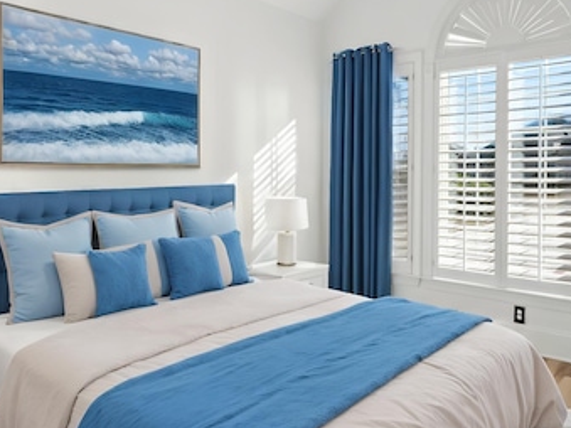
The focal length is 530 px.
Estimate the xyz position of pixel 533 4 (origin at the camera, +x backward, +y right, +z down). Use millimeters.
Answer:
(-3440, 1744, -1476)

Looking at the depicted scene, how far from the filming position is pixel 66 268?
284 cm

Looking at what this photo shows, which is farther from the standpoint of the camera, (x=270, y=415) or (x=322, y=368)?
(x=322, y=368)

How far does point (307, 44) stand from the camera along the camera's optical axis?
4.71 metres

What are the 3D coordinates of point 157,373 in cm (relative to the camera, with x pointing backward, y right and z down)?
(-198, -43, 55)

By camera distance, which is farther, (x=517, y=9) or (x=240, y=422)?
(x=517, y=9)

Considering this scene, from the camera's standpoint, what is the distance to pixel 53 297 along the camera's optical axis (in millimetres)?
2886

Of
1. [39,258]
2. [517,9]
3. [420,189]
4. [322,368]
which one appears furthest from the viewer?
[420,189]

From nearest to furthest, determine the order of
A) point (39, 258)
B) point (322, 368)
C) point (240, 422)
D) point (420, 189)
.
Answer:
point (240, 422)
point (322, 368)
point (39, 258)
point (420, 189)

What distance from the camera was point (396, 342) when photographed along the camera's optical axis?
7.24ft

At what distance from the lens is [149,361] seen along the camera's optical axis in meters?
2.17

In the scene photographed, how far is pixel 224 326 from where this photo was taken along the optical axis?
256cm

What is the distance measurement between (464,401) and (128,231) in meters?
2.15

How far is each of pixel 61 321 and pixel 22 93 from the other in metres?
1.29

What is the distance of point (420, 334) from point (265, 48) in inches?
115

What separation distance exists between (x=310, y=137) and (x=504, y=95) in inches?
71.5

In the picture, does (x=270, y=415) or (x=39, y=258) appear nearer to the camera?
(x=270, y=415)

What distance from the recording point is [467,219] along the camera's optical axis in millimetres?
3920

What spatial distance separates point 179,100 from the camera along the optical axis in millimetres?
3830

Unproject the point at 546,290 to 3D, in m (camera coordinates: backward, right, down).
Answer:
(-3.56, 1.84, 0.54)

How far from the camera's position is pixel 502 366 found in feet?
7.01

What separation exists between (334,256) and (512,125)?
1946 millimetres

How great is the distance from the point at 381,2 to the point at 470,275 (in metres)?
2.39
